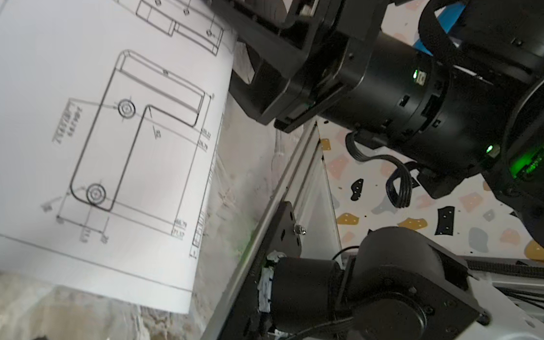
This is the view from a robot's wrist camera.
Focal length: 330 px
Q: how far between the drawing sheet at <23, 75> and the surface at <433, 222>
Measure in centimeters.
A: 61.8 cm
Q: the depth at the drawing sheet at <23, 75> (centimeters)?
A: 11.0 cm
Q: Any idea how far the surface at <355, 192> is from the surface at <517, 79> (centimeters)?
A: 41.8 cm
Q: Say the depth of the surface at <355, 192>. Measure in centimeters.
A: 61.4 cm
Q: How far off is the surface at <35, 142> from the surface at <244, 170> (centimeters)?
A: 20.4 cm
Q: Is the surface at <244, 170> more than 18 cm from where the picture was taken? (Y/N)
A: Y
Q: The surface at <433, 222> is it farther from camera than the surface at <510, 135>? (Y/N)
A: Y
